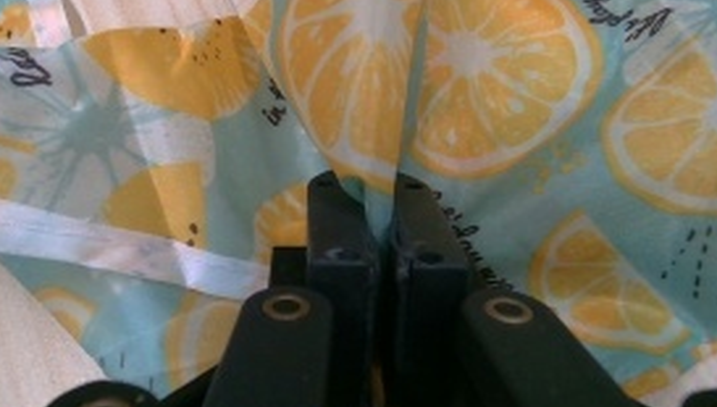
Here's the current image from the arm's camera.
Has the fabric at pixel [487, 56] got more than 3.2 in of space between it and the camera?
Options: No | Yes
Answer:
Yes
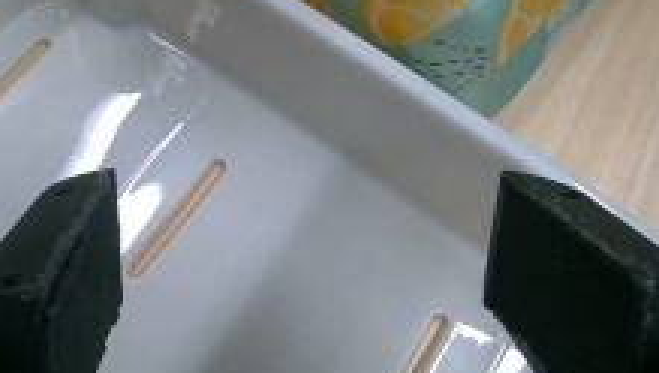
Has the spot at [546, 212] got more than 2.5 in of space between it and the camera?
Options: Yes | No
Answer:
Yes
